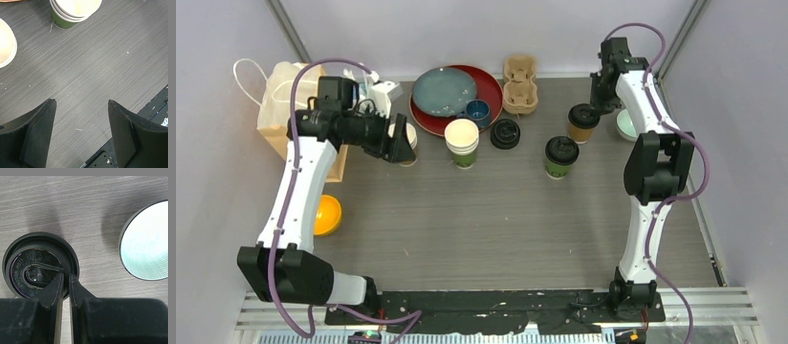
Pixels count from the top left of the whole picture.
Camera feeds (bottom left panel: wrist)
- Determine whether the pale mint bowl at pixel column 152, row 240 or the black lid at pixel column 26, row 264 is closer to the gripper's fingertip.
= black lid
